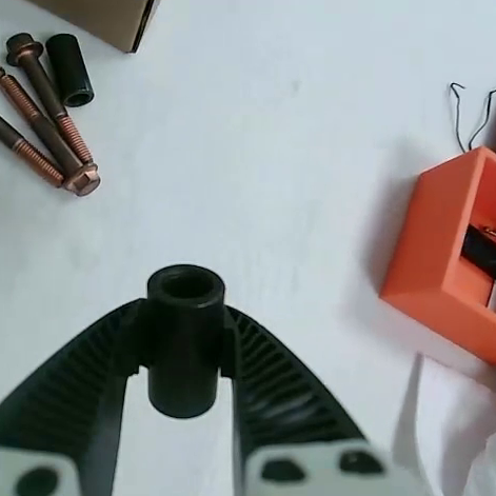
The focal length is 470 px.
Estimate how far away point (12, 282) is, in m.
0.232
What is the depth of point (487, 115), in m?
0.363
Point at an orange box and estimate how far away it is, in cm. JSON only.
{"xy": [461, 181], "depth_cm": 28.3}
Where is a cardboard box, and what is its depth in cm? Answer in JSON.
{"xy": [118, 20], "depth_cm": 25.6}
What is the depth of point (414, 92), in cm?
34.5
